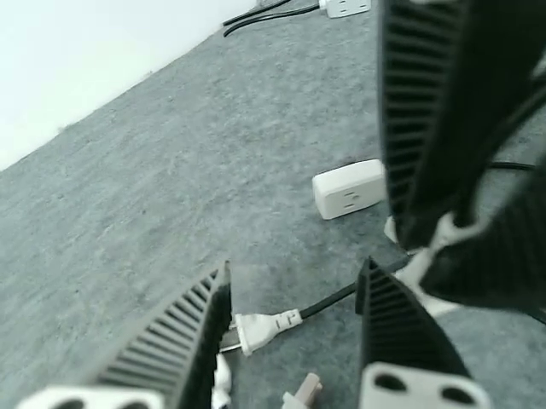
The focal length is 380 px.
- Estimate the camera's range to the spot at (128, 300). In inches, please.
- It's 10.7 inches away.
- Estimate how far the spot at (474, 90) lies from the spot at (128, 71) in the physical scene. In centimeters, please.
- I get 46.0 centimeters.
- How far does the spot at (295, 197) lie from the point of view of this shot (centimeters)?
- 29.4 centimeters or so.
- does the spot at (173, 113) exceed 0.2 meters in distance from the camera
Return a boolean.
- True
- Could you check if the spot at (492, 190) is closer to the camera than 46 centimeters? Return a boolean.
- True
